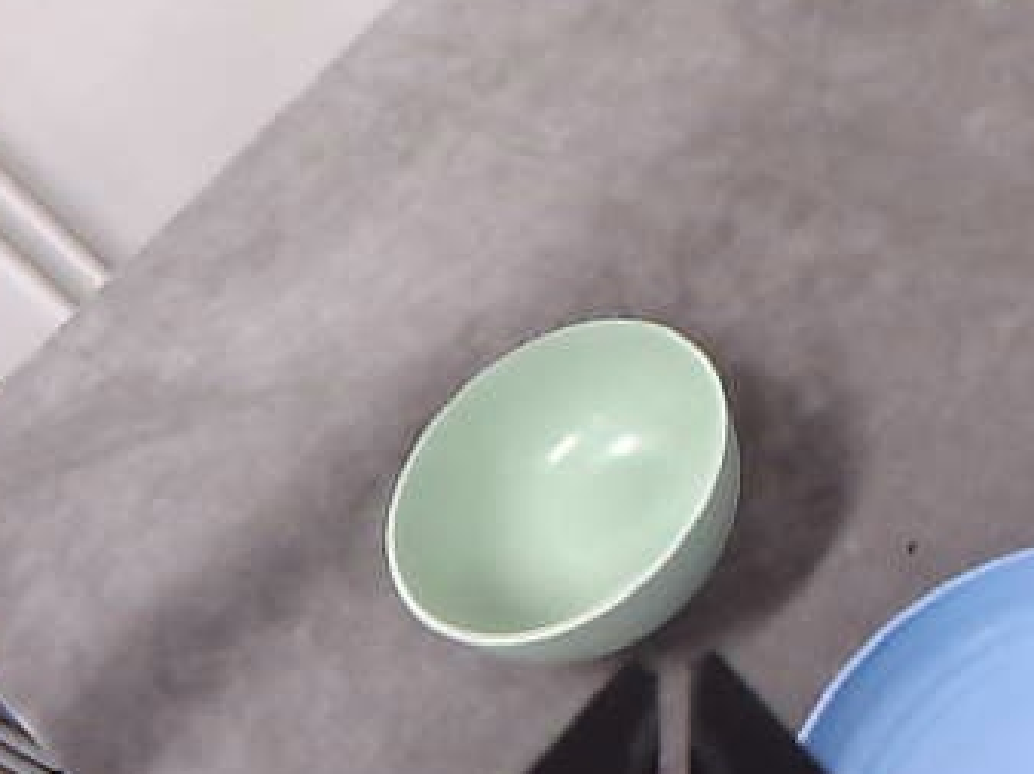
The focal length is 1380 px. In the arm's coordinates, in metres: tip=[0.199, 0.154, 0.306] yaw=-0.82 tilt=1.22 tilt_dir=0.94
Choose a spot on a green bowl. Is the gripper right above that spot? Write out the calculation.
Green bowl: pixel (564, 506)
Spot straight below the gripper: below the picture
Offset right in the picture ≈ -0.175 m
Offset up in the picture ≈ 0.285 m
Picture right, in the arm's axes = (cos(yaw), sin(yaw)) = (cos(-0.82), sin(-0.82)) = (0.682, -0.731)
Picture up, in the arm's axes = (-sin(yaw), cos(yaw)) = (0.731, 0.682)
Move = offset right × picture right + offset up × picture up = -0.175 × (0.682, -0.731) + 0.285 × (0.731, 0.682) = (0.089, 0.322) m
Goal = tip + move = (0.199, 0.154) + (0.089, 0.322) = (0.288, 0.476) m
Distance to move = √(0.089² + 0.322²) = 0.334 m
Lined up (within 0.02 m)? 0.334 ≥ 0.02, so no
